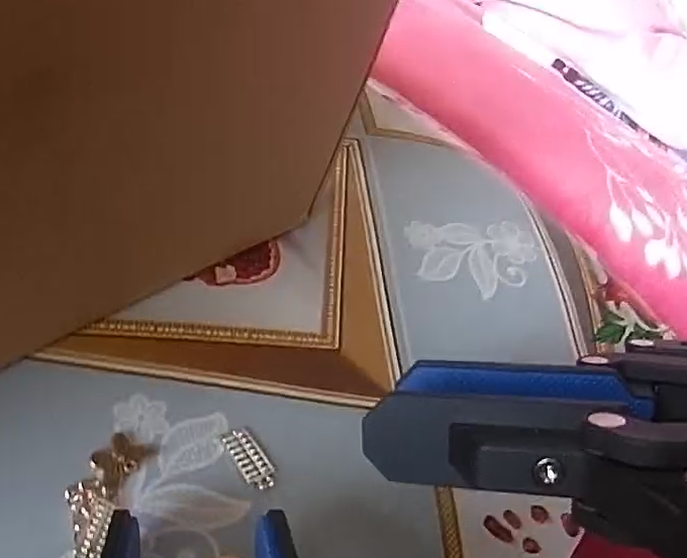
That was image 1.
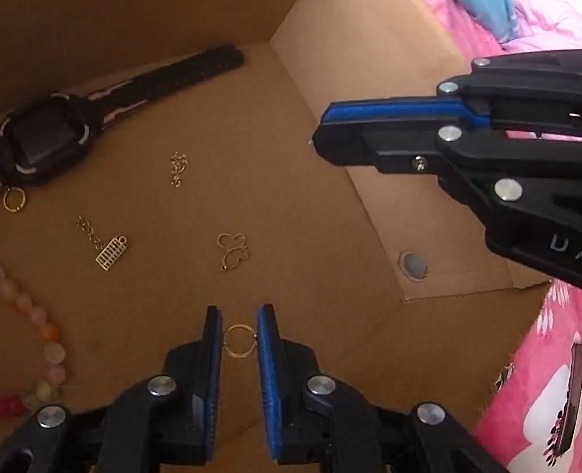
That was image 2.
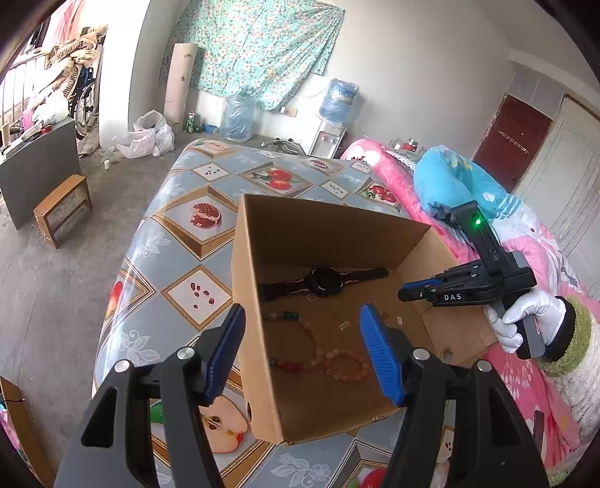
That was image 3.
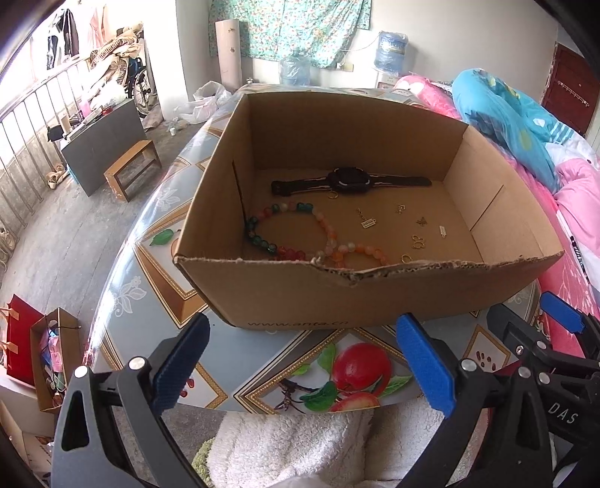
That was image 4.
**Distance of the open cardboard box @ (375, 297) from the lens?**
0.115 meters.

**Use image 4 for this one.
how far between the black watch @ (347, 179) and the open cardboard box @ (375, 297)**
0.179 meters.

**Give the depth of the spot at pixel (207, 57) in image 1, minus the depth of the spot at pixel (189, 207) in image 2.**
-0.056 meters.

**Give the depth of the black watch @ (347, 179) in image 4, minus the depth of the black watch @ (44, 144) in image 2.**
0.132 meters.

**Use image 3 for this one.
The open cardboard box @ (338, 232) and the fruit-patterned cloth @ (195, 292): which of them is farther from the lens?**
The open cardboard box.

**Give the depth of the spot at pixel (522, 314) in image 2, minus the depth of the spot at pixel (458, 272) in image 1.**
-0.079 meters.

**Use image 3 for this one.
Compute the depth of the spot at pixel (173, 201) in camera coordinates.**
0.321 meters.

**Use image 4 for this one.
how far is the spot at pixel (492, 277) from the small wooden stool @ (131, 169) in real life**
1.378 meters.

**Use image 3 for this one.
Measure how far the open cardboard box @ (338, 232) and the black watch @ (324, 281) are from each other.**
0.066 meters.

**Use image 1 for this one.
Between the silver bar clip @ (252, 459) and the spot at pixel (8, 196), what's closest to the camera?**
The spot at pixel (8, 196).

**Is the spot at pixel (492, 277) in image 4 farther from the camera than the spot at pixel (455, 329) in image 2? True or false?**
False.

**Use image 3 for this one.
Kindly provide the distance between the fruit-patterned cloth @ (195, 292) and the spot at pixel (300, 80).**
1.923 meters.

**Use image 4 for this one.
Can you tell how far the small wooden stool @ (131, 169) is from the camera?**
0.922 meters.

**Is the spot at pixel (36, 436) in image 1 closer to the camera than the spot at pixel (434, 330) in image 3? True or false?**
True.

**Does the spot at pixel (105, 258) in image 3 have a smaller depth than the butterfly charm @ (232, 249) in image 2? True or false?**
False.

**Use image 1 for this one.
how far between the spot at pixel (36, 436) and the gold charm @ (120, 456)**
0.019 meters.

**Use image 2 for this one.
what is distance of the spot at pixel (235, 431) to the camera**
0.154 meters.

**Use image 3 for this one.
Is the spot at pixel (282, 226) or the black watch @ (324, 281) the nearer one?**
The spot at pixel (282, 226).

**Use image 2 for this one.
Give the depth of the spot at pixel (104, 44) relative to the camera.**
0.133 meters.

